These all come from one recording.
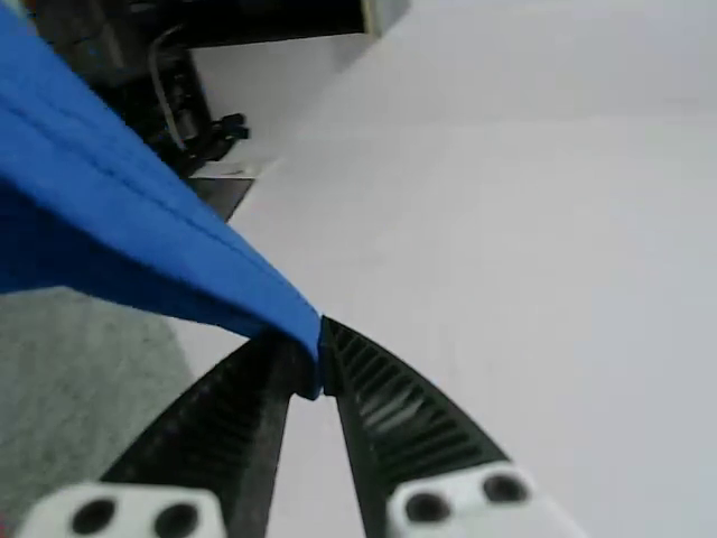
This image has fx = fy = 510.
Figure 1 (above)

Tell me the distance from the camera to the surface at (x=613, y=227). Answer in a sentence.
The depth of the surface at (x=613, y=227) is 62.0 centimeters.

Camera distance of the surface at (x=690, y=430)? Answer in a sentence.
In camera coordinates, the surface at (x=690, y=430) has a depth of 41.5 centimeters.

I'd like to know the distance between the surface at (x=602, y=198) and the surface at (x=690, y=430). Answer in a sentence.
The Euclidean distance from the surface at (x=602, y=198) to the surface at (x=690, y=430) measures 34.0 centimeters.

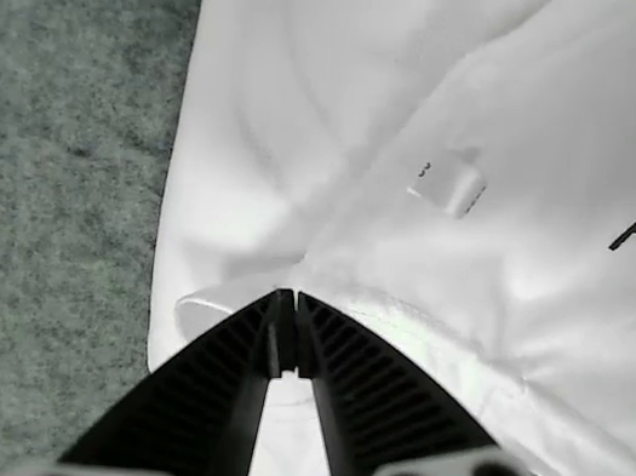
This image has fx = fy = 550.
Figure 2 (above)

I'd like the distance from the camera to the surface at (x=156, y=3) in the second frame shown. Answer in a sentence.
The surface at (x=156, y=3) in the second frame shown lies at roughly 15.7 centimeters from the camera.

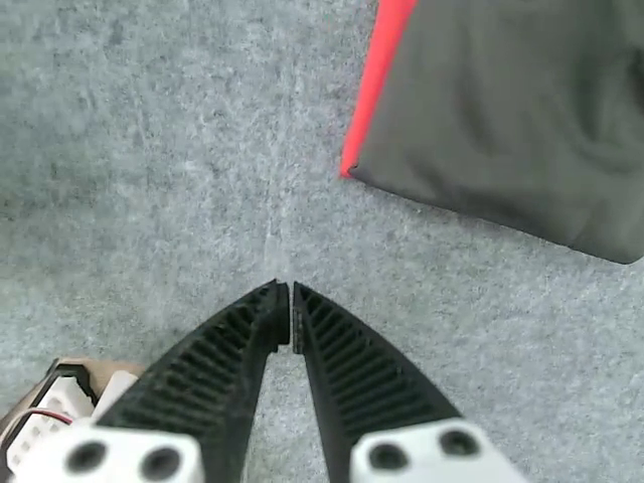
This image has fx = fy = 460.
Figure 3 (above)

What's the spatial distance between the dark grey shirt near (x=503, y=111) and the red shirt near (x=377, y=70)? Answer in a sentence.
The real-world distance between the dark grey shirt near (x=503, y=111) and the red shirt near (x=377, y=70) is approximately 6.6 centimeters.

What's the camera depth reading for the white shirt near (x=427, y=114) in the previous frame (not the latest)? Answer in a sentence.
Relative to the camera, the white shirt near (x=427, y=114) in the previous frame (not the latest) sits at a depth of 15.9 centimeters.

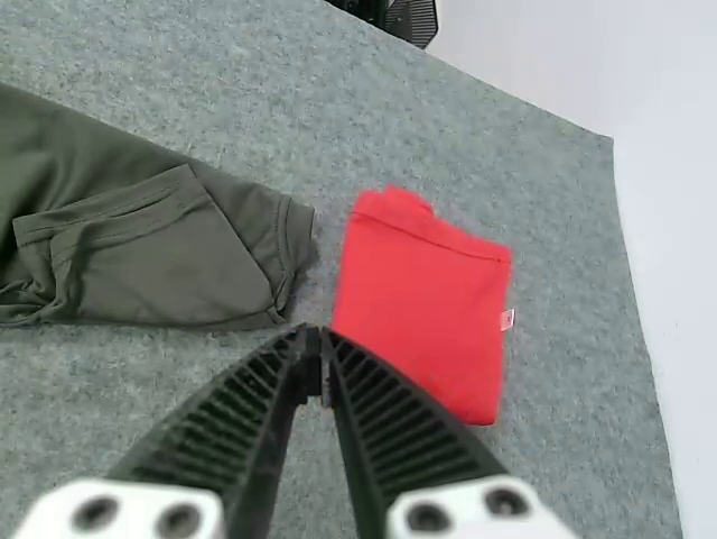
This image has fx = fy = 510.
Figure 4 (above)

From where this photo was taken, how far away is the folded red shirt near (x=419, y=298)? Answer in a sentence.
The distance between the lens and the folded red shirt near (x=419, y=298) is 40.4 centimeters.

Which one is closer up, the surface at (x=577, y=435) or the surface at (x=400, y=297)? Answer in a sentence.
Comparing the surface at (x=577, y=435) and the surface at (x=400, y=297), the smaller distance from the camera belongs to the surface at (x=400, y=297).

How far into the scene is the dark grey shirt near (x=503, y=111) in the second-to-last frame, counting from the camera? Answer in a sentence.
In camera coordinates, the dark grey shirt near (x=503, y=111) in the second-to-last frame has a depth of 22.7 centimeters.

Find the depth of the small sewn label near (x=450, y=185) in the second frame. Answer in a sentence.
The depth of the small sewn label near (x=450, y=185) in the second frame is 16.0 centimeters.

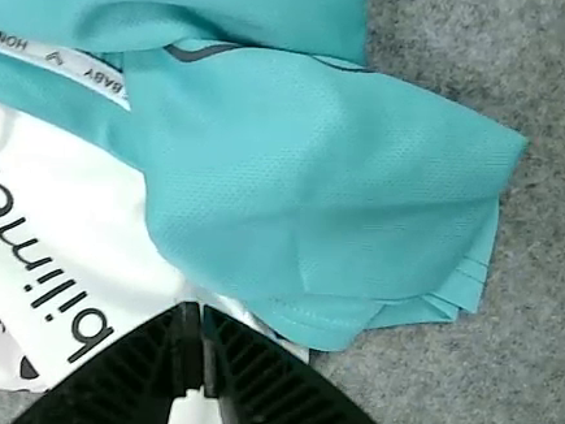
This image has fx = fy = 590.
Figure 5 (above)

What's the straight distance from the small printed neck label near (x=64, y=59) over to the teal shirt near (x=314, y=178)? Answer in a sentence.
As the crow flies, the small printed neck label near (x=64, y=59) to the teal shirt near (x=314, y=178) is 9.5 centimeters.

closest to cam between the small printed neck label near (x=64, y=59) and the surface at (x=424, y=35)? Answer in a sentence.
Of the small printed neck label near (x=64, y=59) and the surface at (x=424, y=35), the camera is closer to the small printed neck label near (x=64, y=59).

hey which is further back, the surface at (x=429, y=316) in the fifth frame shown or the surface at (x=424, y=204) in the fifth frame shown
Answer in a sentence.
Of the two, the surface at (x=429, y=316) in the fifth frame shown and the surface at (x=424, y=204) in the fifth frame shown, the farther is the surface at (x=429, y=316) in the fifth frame shown.

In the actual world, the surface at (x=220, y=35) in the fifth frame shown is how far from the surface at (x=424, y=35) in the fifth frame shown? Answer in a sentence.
The distance from the surface at (x=220, y=35) in the fifth frame shown to the surface at (x=424, y=35) in the fifth frame shown is 8.8 centimeters.

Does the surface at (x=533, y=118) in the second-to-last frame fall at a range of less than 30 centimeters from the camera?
No

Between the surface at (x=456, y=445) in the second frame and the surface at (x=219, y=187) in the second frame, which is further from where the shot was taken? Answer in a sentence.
Comparing the surface at (x=456, y=445) in the second frame and the surface at (x=219, y=187) in the second frame, the more distant object is the surface at (x=219, y=187) in the second frame.

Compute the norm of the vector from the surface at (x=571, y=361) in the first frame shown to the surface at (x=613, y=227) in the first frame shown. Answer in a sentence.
The distance from the surface at (x=571, y=361) in the first frame shown to the surface at (x=613, y=227) in the first frame shown is 21.9 centimeters.

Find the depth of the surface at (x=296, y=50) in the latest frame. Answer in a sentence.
The image puts the surface at (x=296, y=50) in the latest frame at a depth of 18.4 centimeters.

